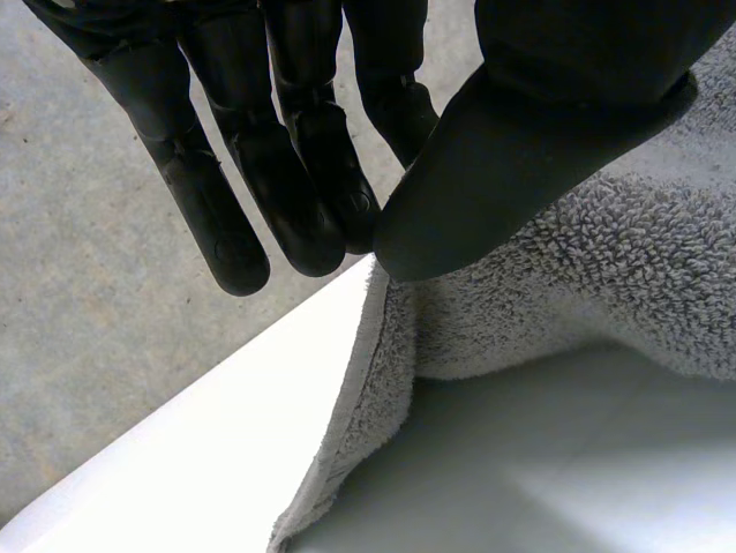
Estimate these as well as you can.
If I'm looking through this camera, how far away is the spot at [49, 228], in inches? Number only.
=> 22.4
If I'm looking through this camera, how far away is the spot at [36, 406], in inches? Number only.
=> 22.7
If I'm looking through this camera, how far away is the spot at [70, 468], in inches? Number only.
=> 23.3
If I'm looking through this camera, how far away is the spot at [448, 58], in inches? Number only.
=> 30.1
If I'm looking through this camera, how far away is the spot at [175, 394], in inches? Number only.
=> 25.0
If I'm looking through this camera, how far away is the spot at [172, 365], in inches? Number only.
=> 25.0
